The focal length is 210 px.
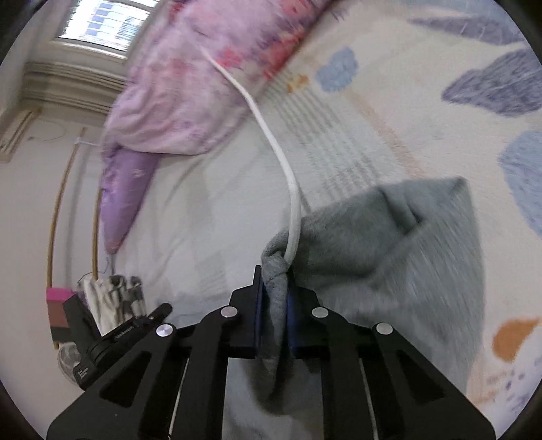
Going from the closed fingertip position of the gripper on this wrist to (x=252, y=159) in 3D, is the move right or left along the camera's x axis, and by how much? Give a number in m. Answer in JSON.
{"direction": "left", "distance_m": 0.031}

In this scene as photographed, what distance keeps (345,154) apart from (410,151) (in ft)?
0.217

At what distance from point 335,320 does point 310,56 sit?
1.056ft

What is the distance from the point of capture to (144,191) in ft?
1.922

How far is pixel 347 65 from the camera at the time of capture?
195mm

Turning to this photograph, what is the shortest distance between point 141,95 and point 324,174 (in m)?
0.517

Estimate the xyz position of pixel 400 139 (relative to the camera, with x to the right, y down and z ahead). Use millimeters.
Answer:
(117, -75, 156)

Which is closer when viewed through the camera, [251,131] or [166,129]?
[251,131]

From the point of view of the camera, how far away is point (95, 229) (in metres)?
1.496

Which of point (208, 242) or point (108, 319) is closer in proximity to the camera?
point (208, 242)

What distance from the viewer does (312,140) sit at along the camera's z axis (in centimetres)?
21.8

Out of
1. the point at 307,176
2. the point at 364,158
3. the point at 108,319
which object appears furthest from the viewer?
the point at 108,319

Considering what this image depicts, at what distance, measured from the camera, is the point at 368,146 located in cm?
17.7

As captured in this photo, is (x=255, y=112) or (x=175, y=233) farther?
(x=175, y=233)

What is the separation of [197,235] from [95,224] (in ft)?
6.624

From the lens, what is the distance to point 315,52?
0.225m

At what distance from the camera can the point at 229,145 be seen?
31.3 cm

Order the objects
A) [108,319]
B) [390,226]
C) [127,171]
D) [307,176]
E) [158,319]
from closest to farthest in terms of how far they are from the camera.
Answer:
[390,226], [307,176], [158,319], [108,319], [127,171]

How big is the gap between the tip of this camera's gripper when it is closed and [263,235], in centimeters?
11.8

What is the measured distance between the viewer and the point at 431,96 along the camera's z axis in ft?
0.436

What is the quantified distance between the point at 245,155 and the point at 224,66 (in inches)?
6.39

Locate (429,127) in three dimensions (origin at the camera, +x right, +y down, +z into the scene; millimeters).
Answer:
(142, -85, 138)

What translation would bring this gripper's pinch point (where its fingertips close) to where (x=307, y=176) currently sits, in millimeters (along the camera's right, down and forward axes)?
(34, -83, 88)

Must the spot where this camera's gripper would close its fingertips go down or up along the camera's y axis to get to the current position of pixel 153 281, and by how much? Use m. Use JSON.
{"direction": "down", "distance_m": 0.126}

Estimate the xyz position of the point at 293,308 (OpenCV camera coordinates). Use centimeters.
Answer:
(0.8, 3.9, 8.5)

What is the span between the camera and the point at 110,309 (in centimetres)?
41.6

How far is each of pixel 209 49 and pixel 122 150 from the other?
595mm
